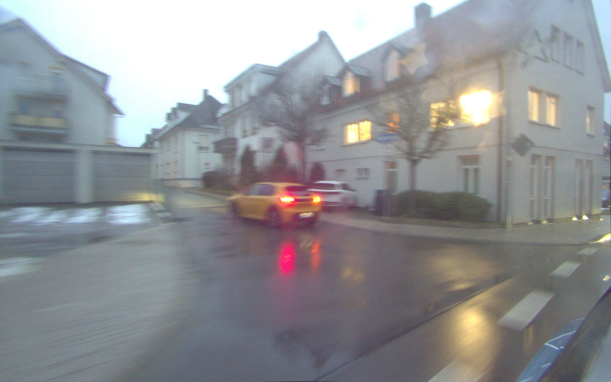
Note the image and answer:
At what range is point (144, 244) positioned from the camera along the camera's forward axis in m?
7.05

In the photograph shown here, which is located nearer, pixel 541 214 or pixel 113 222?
pixel 113 222

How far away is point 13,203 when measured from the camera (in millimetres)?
12915

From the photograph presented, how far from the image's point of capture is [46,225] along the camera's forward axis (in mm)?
9216

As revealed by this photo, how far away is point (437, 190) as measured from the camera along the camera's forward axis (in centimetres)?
1490

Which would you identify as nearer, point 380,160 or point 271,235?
point 271,235

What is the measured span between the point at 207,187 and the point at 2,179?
18.0 meters

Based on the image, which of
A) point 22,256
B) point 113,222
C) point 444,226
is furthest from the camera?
point 444,226

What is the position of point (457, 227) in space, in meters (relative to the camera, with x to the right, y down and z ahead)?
(5.44, 1.34, 11.03)

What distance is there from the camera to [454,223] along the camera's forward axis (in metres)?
11.4

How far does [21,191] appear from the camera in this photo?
12.9 metres

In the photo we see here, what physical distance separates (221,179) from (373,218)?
16.6 m

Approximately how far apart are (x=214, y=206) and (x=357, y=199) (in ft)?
28.6

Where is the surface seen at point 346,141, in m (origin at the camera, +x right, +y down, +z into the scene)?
(2.94, -2.91, 20.73)

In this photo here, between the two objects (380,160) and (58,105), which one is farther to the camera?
(58,105)

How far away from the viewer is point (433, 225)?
1115cm

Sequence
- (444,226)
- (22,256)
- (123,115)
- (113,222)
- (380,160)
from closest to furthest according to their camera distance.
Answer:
(22,256)
(113,222)
(444,226)
(380,160)
(123,115)

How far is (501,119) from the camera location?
12436 millimetres

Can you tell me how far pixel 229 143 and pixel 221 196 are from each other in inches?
262

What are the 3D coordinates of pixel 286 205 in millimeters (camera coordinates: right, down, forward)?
(-463, 536, 9704)

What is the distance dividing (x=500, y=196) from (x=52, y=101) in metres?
32.4

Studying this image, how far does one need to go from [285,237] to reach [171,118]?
42.4m

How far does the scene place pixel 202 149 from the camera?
1572 inches
